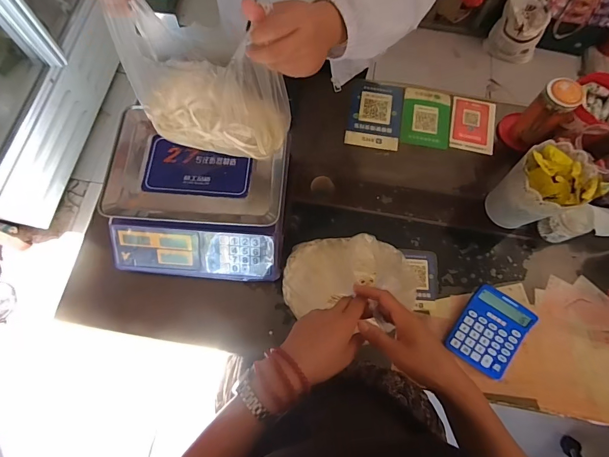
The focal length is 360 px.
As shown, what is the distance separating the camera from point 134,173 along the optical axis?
67.9 centimetres

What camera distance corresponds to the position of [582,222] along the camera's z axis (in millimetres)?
724

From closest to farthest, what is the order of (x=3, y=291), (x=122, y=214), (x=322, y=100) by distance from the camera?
(x=122, y=214) < (x=322, y=100) < (x=3, y=291)

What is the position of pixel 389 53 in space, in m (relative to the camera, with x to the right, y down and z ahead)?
(0.452, -0.928, 1.892)

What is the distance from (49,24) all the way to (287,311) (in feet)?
5.04

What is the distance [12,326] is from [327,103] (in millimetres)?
1545

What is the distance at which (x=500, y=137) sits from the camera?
85.6 cm

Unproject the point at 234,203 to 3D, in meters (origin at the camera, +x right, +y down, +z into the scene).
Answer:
(-0.147, -0.052, 0.748)

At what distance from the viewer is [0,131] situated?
3.978 feet

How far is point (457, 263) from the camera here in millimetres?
755

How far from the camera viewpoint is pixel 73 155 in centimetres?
153.3

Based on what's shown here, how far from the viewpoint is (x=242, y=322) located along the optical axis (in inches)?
28.37

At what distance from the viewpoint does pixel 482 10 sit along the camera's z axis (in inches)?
69.88

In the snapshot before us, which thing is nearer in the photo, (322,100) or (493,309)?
(493,309)

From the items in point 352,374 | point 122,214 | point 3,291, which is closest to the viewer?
point 352,374

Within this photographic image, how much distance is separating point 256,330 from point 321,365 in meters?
0.35

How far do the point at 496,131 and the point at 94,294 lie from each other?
95.6 cm

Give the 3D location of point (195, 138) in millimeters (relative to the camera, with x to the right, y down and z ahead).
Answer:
(-160, -132, 522)

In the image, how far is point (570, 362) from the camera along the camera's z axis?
699 millimetres

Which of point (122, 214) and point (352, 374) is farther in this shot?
point (122, 214)

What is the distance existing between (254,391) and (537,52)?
2.18 metres

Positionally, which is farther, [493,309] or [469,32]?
[469,32]

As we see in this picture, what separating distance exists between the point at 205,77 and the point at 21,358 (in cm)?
161.1
